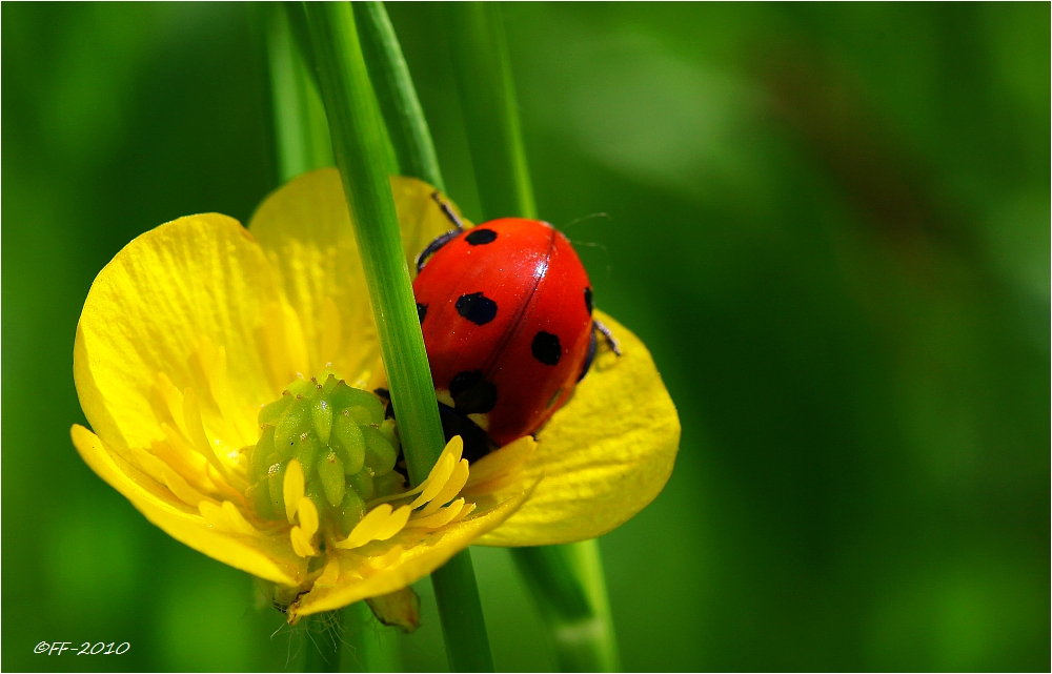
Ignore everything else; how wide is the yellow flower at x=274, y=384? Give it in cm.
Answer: 1.6 cm
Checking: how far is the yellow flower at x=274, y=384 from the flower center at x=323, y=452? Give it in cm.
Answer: 0.4 cm
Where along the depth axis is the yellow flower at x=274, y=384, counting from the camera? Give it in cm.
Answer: 4.2 cm
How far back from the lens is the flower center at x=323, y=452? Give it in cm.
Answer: 3.9 cm
